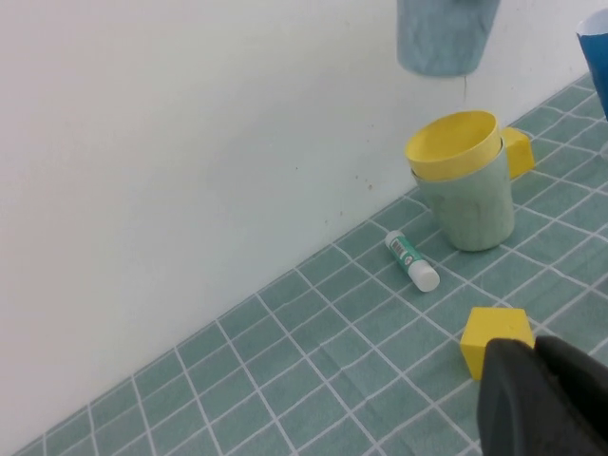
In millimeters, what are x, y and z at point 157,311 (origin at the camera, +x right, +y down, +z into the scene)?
(-150, 78, 587)

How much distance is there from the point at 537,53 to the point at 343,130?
25.8 cm

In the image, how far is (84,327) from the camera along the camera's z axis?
1.838ft

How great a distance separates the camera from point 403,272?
0.550 metres

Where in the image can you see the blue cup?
(446,37)

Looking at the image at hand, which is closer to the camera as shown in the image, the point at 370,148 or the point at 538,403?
the point at 538,403

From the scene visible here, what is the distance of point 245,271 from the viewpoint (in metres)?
0.615

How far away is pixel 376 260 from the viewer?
58.4 centimetres

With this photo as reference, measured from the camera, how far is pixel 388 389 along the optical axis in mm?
440

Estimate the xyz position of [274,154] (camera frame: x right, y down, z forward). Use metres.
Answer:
(-0.032, -0.080, 0.578)

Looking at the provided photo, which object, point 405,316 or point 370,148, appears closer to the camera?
point 405,316

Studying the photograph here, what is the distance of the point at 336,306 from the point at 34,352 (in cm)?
28.8

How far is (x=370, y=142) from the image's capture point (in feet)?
2.041

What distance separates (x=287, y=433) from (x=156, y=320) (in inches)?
8.31

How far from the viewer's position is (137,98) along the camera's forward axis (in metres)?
0.502

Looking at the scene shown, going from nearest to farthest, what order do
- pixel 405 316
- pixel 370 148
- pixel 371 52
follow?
pixel 405 316 → pixel 371 52 → pixel 370 148

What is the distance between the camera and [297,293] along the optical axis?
59.5 centimetres

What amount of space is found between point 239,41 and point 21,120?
19.6cm
